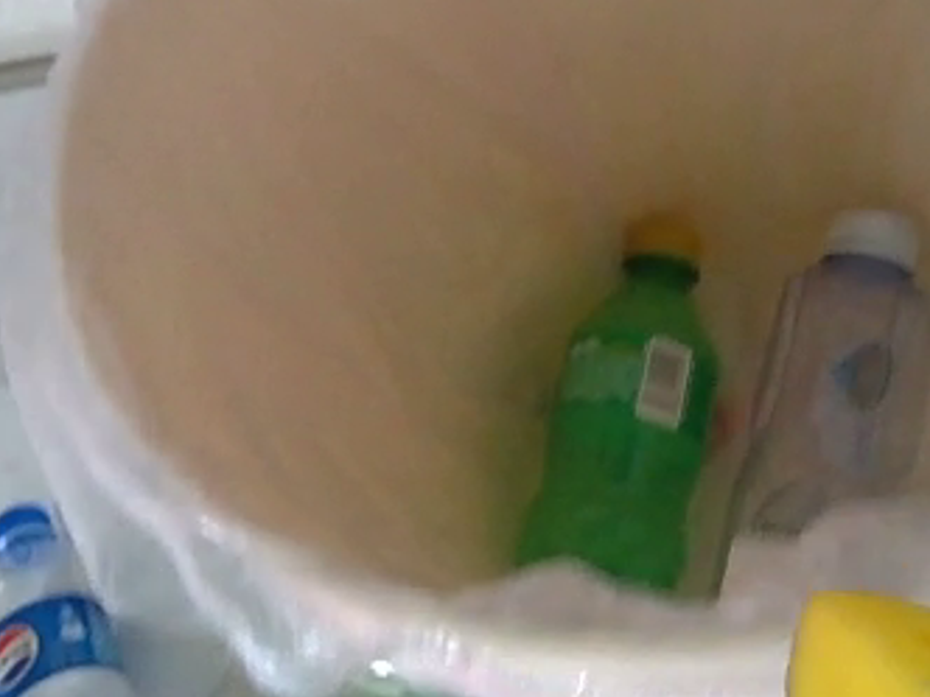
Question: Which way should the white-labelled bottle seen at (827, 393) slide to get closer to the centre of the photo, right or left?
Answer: left

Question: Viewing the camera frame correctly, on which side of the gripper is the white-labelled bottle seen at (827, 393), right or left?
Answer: right

